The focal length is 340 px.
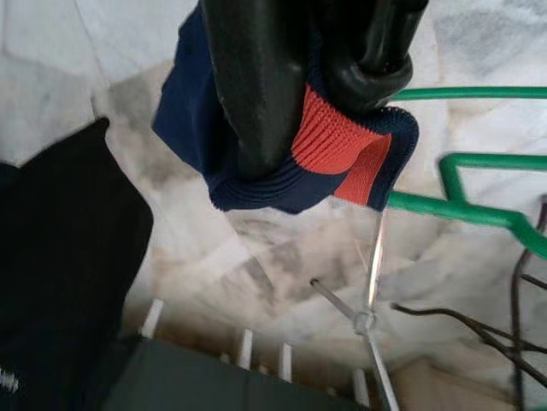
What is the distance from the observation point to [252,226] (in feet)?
3.60

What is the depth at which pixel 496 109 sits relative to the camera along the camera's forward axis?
0.85 m

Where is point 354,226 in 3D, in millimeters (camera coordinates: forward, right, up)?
(1074, 259, -49)

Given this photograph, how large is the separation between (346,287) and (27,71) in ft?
3.77

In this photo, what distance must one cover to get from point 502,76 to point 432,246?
1.767ft

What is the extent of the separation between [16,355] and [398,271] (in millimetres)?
1074

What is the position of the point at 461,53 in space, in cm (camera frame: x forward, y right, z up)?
(76.3, 42.9, 35.4)

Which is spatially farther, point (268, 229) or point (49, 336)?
point (268, 229)

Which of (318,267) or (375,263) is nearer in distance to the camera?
(375,263)

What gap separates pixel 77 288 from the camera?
0.62 meters

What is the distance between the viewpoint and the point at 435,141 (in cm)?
90.2

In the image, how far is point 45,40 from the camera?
0.80 meters

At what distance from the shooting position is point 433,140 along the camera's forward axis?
90.0cm

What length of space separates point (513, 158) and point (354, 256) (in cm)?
99.4

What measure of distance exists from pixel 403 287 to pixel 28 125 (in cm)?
129.5

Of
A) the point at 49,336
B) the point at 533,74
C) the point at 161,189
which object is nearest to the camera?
the point at 49,336

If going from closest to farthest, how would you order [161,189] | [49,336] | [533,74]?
[49,336]
[533,74]
[161,189]

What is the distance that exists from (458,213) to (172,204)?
1.00 metres

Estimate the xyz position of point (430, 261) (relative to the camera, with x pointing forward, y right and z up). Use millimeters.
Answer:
(1162, 542, -173)

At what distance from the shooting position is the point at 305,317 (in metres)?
1.37

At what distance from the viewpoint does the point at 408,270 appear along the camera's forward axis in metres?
1.19

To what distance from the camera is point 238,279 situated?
1257 millimetres

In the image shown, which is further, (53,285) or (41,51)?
(41,51)
